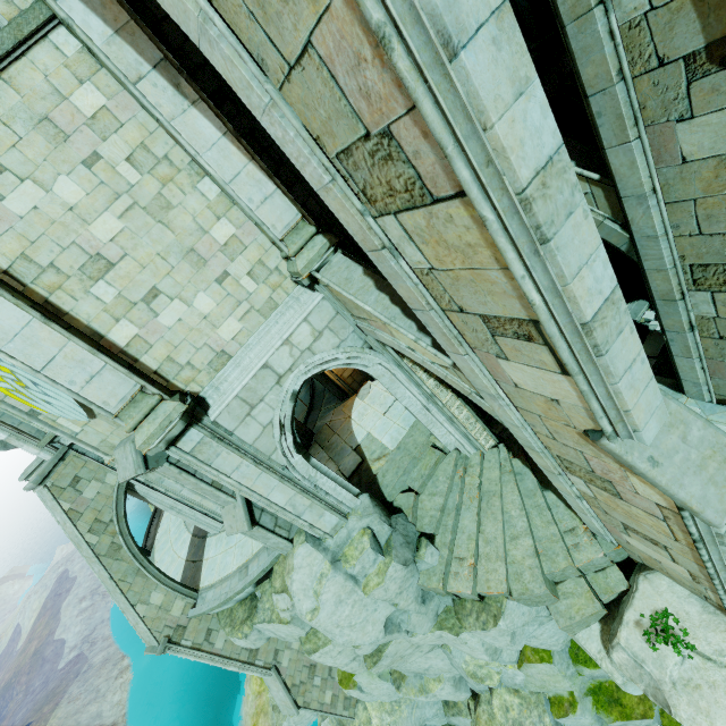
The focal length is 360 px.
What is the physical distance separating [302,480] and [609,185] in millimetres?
8146

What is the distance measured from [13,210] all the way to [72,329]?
1850mm

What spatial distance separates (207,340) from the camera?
22.9 ft

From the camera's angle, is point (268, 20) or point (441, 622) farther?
point (441, 622)

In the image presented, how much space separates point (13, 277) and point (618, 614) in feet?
42.0

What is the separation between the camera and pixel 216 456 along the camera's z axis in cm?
695

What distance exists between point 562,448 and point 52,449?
1444cm

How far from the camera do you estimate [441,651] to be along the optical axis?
473 inches

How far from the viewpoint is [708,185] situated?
5.29 metres

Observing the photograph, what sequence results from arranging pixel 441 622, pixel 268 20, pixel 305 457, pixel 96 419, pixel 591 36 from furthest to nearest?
pixel 441 622, pixel 305 457, pixel 96 419, pixel 591 36, pixel 268 20

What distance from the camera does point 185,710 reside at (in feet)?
105

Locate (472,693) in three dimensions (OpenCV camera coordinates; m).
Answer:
(4.41, 13.31, 14.61)

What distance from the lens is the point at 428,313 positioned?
446 cm

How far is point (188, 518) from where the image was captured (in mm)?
14344

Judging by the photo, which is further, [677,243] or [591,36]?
[677,243]

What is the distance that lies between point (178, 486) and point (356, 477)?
5.55 meters

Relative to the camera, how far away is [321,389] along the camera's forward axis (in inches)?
675

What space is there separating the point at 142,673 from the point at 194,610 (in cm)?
3705

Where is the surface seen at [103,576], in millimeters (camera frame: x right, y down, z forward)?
(-8329, 6871, 11664)

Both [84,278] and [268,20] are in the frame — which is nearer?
[268,20]

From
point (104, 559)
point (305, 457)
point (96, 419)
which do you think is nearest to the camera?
point (96, 419)

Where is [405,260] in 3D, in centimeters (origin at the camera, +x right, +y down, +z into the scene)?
(46, -110, 389)

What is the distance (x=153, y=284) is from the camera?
6.38m
